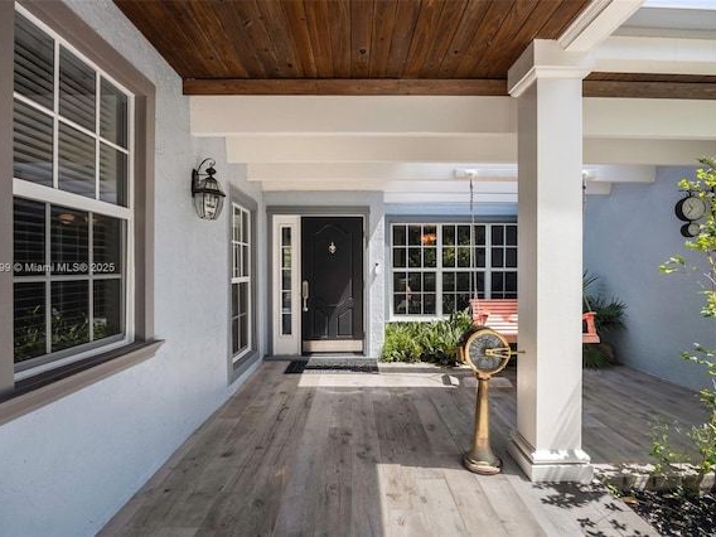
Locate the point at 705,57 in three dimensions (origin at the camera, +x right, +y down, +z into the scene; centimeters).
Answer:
(228, -139, 249)

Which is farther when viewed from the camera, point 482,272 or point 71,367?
point 482,272

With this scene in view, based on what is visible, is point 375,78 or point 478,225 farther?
point 478,225

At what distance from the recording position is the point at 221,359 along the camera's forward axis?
12.2ft

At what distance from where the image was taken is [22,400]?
140 cm

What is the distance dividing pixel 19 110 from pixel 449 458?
309 cm

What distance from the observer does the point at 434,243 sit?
689 centimetres

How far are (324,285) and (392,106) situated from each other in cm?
341

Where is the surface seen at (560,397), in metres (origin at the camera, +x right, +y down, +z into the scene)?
(1.29, 0.83, 2.41)

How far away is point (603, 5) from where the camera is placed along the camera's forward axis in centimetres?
193

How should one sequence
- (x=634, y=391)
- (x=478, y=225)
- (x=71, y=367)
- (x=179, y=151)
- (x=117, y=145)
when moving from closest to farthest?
(x=71, y=367), (x=117, y=145), (x=179, y=151), (x=634, y=391), (x=478, y=225)

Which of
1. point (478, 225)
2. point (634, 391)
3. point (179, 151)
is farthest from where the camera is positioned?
point (478, 225)

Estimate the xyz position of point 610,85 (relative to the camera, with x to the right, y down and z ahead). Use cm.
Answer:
(196, -142, 293)

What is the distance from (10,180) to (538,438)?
9.88 feet

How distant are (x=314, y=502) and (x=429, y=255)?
5.19 meters

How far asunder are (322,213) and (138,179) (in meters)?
3.39

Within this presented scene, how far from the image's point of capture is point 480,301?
5749 mm

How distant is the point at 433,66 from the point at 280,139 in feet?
5.66

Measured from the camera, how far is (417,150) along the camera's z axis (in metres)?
3.71

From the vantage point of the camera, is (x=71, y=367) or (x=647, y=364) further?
(x=647, y=364)

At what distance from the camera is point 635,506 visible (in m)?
2.23

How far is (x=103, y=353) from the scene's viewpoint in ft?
6.57

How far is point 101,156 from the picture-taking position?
6.75ft
